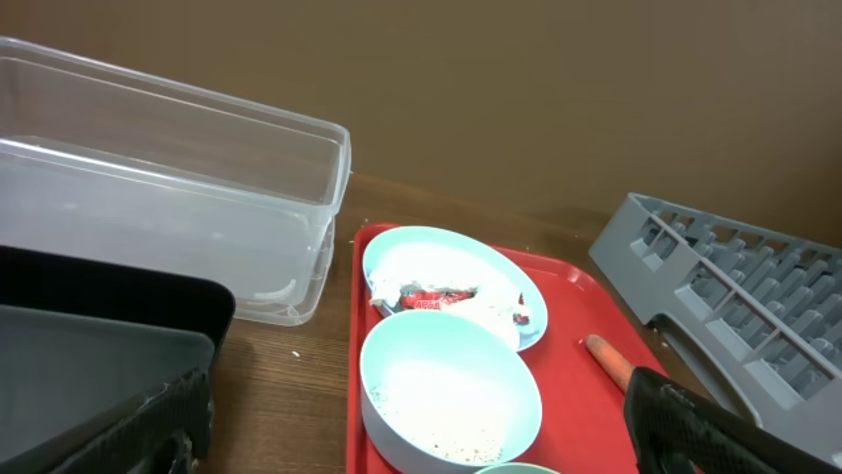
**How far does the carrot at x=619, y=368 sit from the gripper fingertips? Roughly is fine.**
0.34 m

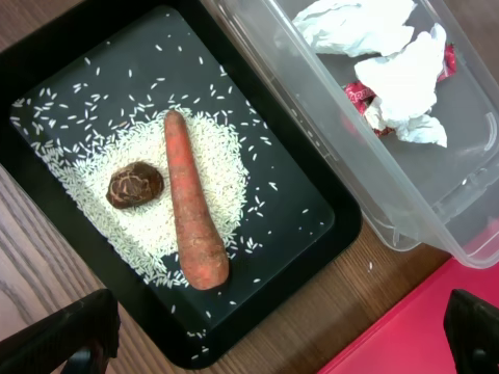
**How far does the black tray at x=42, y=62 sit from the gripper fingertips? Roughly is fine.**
0.28 m

